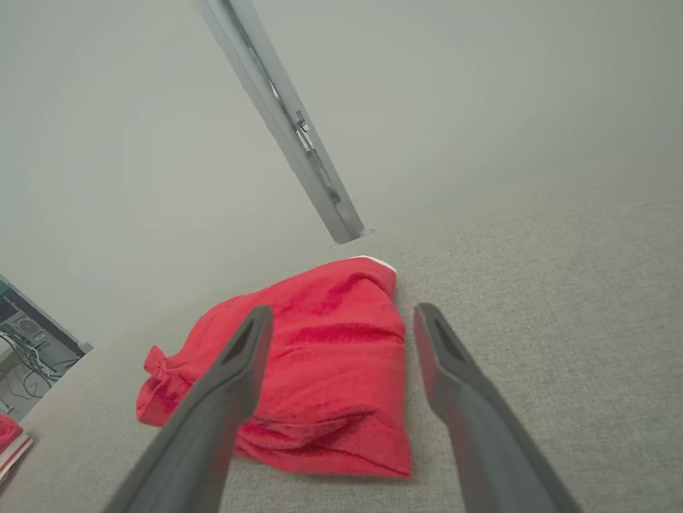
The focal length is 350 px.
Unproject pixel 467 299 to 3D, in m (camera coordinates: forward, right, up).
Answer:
(0.255, 0.091, -0.031)

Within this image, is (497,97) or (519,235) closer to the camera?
(519,235)

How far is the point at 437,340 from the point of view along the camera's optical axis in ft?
0.298

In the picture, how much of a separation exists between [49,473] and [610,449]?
1.501 feet

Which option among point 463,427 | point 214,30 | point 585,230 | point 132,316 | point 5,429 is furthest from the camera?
point 132,316

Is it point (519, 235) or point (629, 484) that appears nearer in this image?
point (629, 484)

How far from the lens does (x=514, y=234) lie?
0.300m

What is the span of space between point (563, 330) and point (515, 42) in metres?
0.505

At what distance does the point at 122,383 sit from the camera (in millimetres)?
408

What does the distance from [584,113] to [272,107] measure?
524 millimetres

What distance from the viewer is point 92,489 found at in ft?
0.907

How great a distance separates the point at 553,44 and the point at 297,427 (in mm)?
626

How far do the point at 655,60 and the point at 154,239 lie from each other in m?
1.008

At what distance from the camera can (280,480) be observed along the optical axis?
206mm

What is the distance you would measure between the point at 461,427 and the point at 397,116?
0.617 metres

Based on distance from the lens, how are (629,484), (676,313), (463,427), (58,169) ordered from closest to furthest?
(463,427) → (629,484) → (676,313) → (58,169)

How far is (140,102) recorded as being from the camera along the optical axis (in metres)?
0.663

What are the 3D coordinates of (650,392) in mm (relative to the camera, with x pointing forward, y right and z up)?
(155, 139, -61)

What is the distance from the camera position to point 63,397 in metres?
0.473

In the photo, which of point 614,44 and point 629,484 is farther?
point 614,44

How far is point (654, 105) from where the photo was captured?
1.756 ft

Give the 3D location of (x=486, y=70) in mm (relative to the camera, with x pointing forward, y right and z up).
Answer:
(552, 230, 293)

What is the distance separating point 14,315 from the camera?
1.353 m
